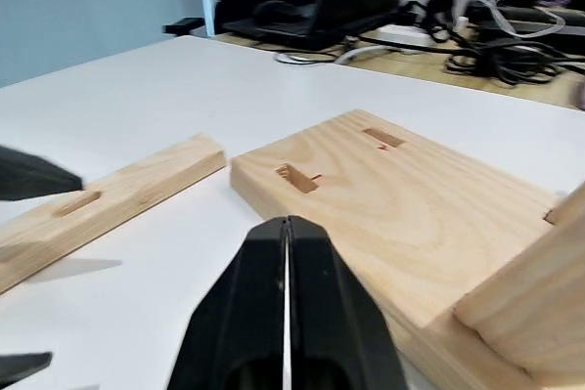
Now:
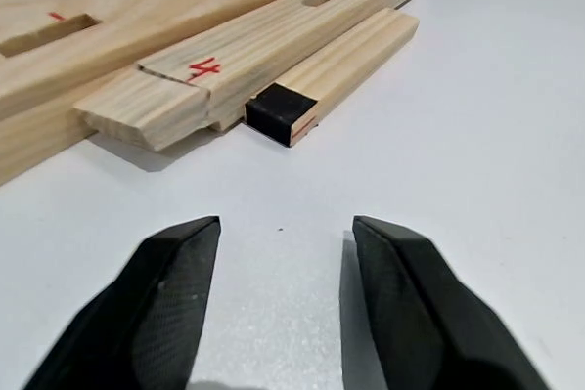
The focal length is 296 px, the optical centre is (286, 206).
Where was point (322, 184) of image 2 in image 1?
out of view
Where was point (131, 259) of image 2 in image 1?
on the gripper
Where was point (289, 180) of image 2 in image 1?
out of view
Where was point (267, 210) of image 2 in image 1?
out of view
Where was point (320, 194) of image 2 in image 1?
out of view
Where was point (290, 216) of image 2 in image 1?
out of view
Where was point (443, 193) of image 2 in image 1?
out of view
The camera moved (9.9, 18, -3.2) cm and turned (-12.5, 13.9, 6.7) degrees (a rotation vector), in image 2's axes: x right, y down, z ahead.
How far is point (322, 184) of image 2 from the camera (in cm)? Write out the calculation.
In image 1: out of view, so can't triangulate
Depth ≈ 12.5 cm
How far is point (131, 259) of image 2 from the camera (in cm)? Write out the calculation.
In image 1: it moves with the camera, so can't triangulate
Depth ≈ 6.8 cm
